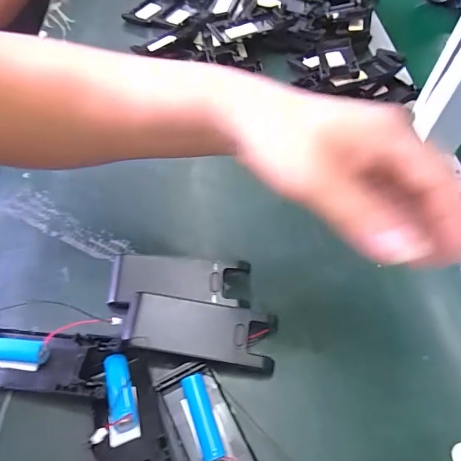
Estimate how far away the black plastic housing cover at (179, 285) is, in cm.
28.8
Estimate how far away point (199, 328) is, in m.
0.258
